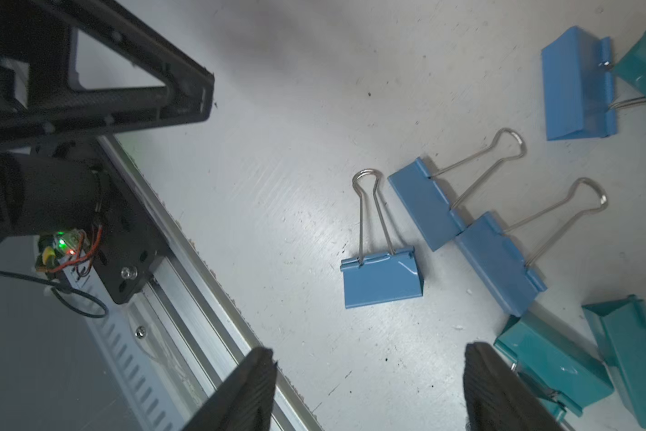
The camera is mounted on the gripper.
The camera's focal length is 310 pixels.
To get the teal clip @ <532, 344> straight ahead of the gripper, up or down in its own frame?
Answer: Down.
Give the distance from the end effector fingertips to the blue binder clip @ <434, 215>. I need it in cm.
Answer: 10.4 centimetres.
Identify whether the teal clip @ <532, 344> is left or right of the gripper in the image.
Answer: Right.
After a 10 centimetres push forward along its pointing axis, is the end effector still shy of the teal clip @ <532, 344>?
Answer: No.
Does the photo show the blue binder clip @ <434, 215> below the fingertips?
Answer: No.
